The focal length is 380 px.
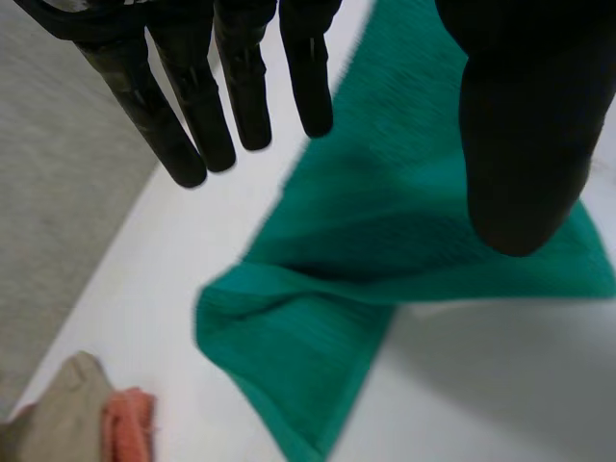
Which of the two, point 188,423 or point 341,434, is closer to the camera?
point 341,434

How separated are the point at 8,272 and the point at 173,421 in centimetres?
46.9

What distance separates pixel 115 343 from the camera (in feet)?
1.450

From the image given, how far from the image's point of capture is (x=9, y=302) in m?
0.588

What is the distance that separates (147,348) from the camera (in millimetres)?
379

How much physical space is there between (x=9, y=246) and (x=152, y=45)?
0.403m

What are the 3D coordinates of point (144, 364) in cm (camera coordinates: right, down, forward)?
(-16.1, 12.8, 36.8)

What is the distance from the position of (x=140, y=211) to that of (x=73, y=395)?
33.6 centimetres

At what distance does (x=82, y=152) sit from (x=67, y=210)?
0.098 meters

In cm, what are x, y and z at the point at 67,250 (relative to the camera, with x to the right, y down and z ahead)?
(-40.3, 2.8, 62.6)

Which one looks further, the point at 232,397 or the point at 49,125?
the point at 49,125

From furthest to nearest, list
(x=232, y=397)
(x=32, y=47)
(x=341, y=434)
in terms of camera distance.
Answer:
(x=32, y=47) → (x=232, y=397) → (x=341, y=434)

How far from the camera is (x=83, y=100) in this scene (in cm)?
60.5

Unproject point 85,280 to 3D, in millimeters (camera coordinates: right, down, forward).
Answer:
(-387, 80, 649)

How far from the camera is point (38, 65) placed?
0.563 m

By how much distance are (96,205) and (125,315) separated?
0.270 m

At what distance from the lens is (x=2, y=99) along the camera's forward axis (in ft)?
1.785

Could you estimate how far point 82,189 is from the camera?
625 mm

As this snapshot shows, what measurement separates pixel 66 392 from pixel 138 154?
1.384 feet

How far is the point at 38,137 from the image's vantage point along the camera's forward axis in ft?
1.889

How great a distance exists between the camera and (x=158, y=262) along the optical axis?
473 mm

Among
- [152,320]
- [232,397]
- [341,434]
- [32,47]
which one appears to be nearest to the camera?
[341,434]

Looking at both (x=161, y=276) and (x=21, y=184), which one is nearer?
(x=161, y=276)
